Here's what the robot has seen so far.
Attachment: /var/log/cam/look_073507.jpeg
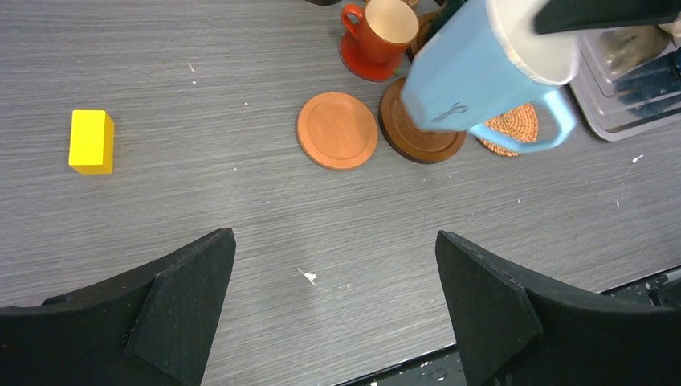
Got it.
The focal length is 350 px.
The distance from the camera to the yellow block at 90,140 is 29.1 centimeters.
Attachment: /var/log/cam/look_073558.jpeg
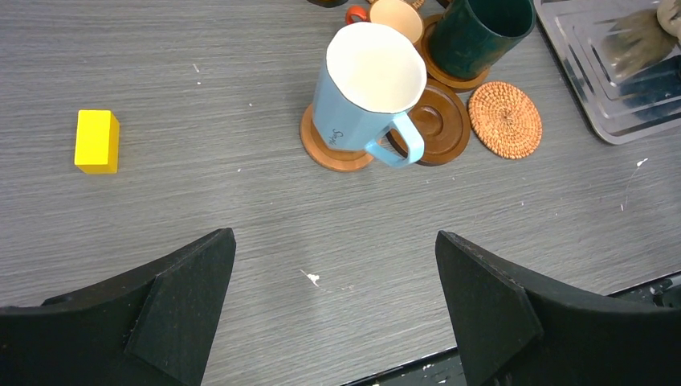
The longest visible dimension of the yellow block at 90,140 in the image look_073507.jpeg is 5.5 centimeters.
